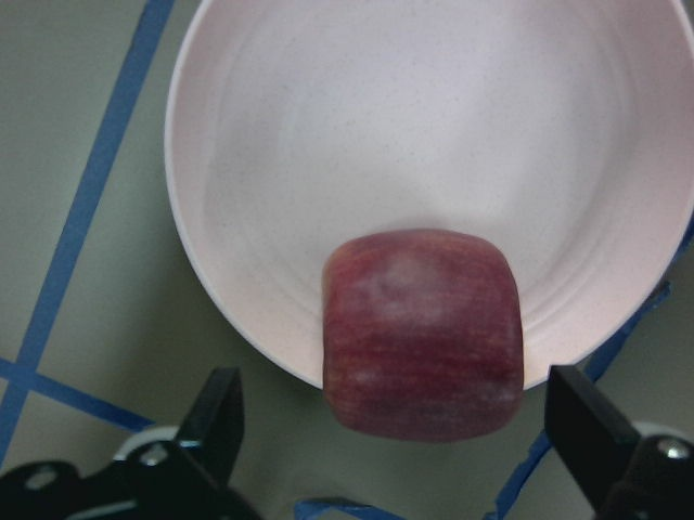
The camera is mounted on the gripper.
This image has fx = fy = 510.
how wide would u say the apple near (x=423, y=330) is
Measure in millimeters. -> 61 millimeters.
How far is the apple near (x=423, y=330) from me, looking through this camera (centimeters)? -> 15.0 centimeters.
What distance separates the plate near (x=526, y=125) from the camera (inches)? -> 8.0 inches.
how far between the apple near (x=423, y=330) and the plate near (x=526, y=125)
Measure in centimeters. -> 10.4 centimeters.
